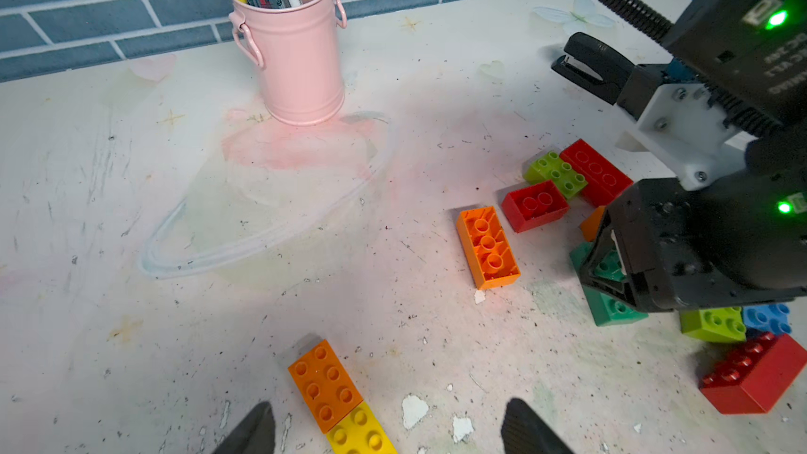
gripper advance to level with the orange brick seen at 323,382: 8.8 centimeters.
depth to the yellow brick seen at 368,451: 20.3 centimeters.
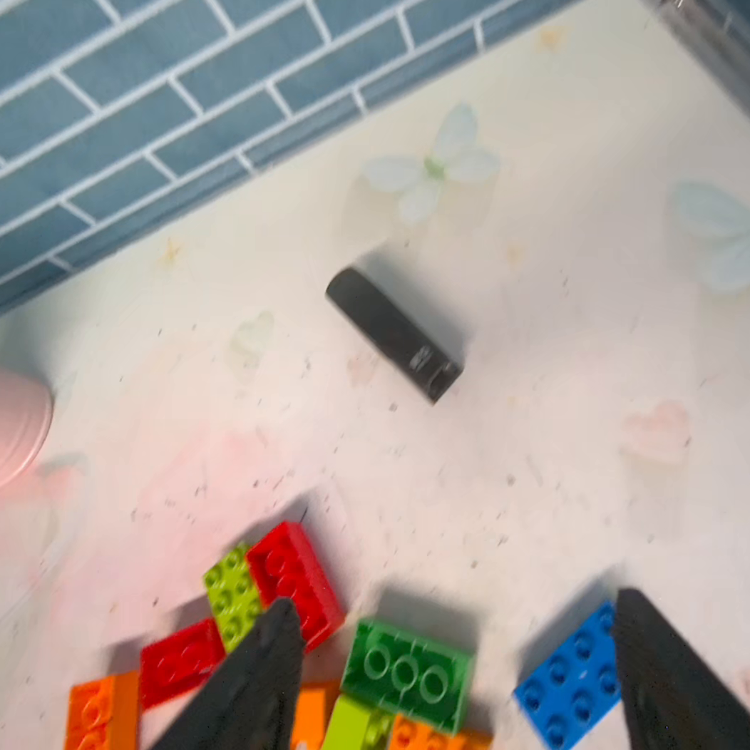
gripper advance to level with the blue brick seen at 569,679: 7.7 centimeters.
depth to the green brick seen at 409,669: 25.0 centimeters.
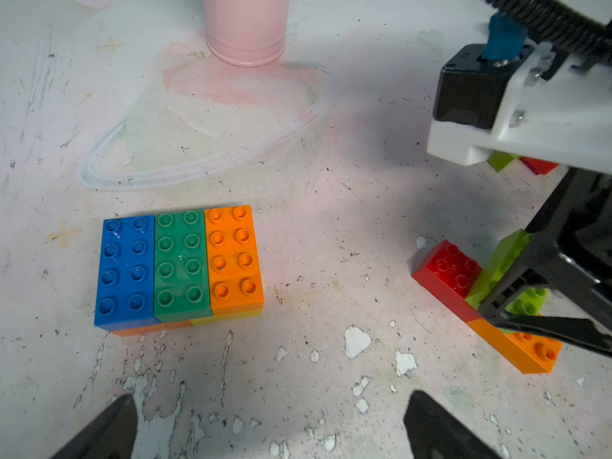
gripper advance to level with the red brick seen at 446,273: 10.5 centimeters.
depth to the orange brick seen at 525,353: 17.6 centimeters.
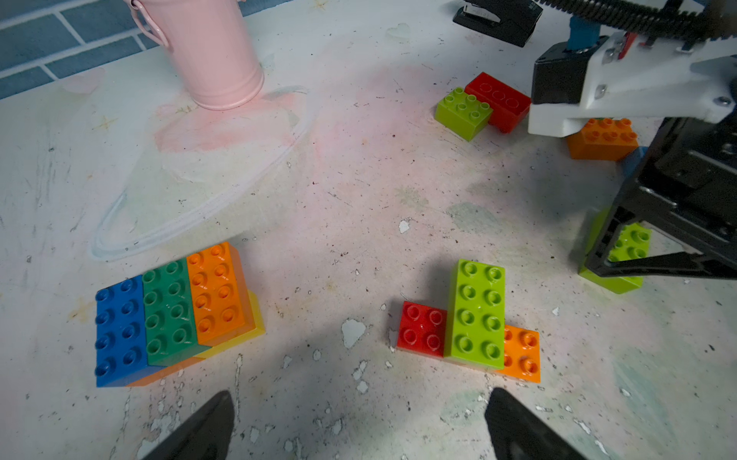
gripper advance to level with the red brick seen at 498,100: 23.7 centimeters.
